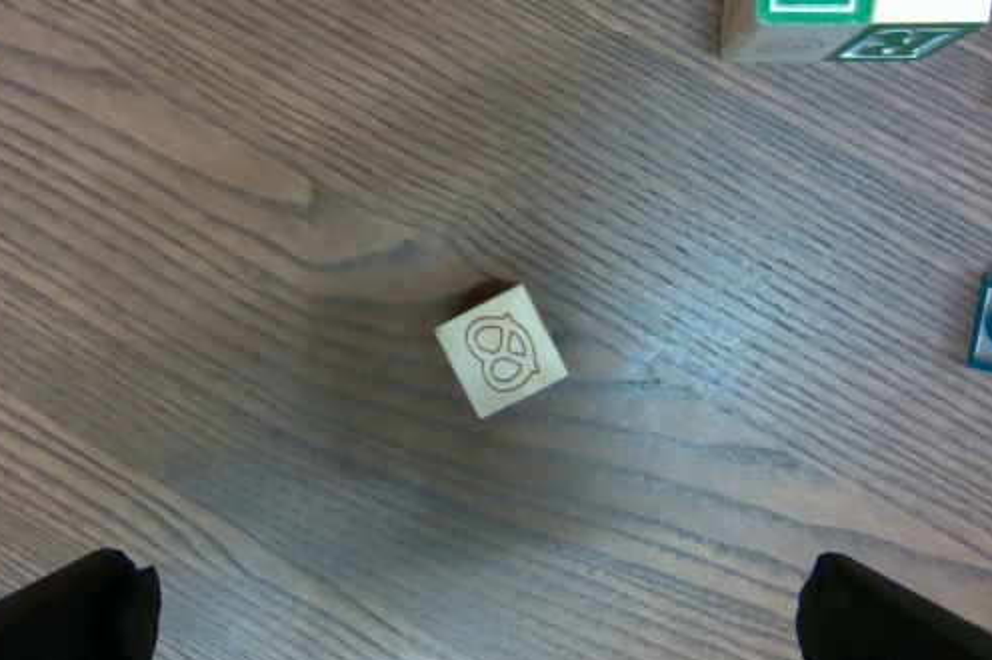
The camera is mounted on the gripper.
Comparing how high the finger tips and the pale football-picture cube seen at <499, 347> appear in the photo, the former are lower.
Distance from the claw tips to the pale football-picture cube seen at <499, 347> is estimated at 10.3 centimetres.
